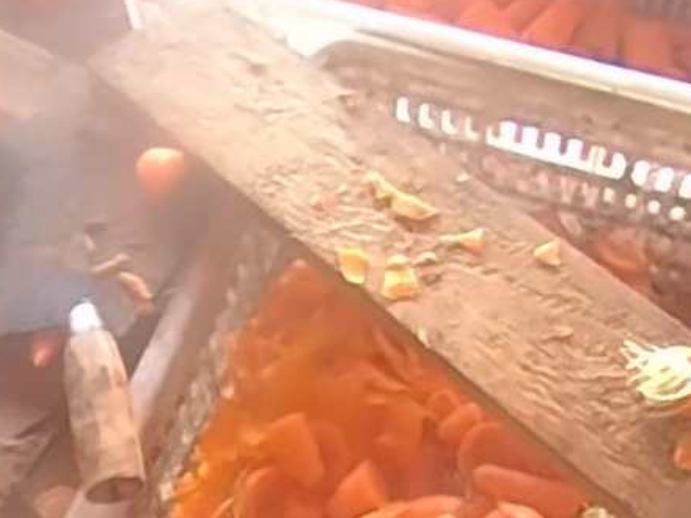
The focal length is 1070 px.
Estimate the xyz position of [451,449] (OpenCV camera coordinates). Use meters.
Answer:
(0.064, 0.114, 0.659)

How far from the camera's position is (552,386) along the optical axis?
0.547 metres

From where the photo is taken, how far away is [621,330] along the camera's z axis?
0.562 m

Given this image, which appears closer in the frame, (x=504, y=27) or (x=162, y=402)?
(x=162, y=402)

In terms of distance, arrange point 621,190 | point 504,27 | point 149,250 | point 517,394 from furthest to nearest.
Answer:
point 504,27 > point 621,190 > point 149,250 > point 517,394

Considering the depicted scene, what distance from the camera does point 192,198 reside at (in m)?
0.610

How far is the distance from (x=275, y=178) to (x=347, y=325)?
13.3 cm

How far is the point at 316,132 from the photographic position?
62.5 cm

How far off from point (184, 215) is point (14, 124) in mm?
127

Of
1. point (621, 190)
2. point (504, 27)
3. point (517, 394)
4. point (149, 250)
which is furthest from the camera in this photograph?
point (504, 27)

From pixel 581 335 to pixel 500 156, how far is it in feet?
0.719

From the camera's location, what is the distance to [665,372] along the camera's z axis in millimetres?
534

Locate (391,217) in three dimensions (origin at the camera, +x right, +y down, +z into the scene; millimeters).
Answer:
(26, -24, 594)

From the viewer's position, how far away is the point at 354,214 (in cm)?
59.8

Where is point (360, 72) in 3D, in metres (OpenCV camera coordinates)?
(0.010, -0.125, 0.706)

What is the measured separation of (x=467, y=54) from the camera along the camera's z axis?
26.55 inches

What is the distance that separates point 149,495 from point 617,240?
0.370m

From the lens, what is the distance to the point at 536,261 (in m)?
0.580

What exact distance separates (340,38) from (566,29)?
37.2 centimetres

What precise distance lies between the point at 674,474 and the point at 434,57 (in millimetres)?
302

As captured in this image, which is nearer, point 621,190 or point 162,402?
point 162,402

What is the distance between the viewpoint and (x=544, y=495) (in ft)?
2.073
